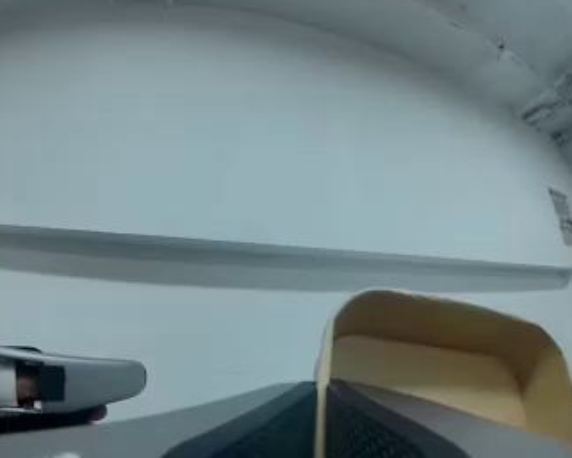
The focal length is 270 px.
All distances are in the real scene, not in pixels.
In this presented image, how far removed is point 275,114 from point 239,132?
217 mm

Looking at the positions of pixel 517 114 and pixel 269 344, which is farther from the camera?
pixel 517 114

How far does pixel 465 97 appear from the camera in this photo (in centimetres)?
185.0

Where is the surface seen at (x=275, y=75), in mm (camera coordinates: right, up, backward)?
(-77, 865, -1444)

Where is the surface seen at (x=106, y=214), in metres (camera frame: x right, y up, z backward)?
(-0.728, 0.068, -1.017)

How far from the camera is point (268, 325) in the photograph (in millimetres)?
1127

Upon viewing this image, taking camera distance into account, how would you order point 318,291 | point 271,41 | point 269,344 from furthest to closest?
point 271,41
point 318,291
point 269,344

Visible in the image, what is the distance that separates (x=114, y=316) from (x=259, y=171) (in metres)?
0.874

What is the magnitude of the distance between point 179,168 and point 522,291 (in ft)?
7.479

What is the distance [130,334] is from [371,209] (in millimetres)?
1203

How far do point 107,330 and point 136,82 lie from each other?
3.915 feet

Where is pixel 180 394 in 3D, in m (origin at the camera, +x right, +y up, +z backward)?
(-0.446, -0.657, -0.958)

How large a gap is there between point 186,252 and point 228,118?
660mm

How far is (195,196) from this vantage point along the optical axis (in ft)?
3.638

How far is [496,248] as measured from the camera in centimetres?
133.0

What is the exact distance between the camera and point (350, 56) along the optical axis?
65.63 inches

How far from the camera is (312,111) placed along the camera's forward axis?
4.581 feet

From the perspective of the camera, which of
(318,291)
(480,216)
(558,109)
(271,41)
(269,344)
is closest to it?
(269,344)

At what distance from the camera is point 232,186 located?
45.46 inches

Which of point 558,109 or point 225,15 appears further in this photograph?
point 558,109

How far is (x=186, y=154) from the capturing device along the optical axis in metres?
1.172

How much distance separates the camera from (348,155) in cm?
133.3
